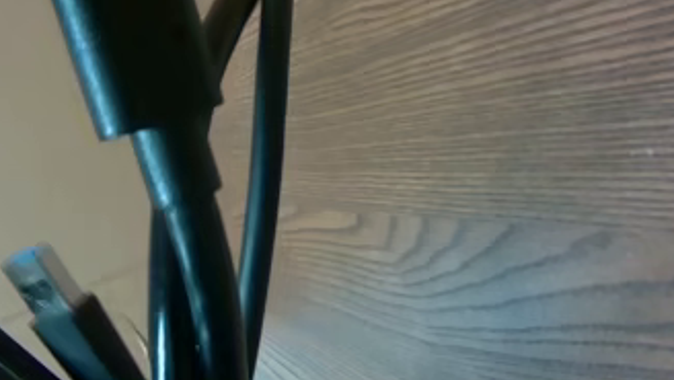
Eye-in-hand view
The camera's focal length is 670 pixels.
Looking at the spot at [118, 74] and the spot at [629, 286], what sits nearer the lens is the spot at [118, 74].
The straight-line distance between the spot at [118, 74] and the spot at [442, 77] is 9.4 inches.
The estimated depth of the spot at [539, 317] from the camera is 11.9 inches.
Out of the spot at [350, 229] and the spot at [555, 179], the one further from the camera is the spot at [350, 229].
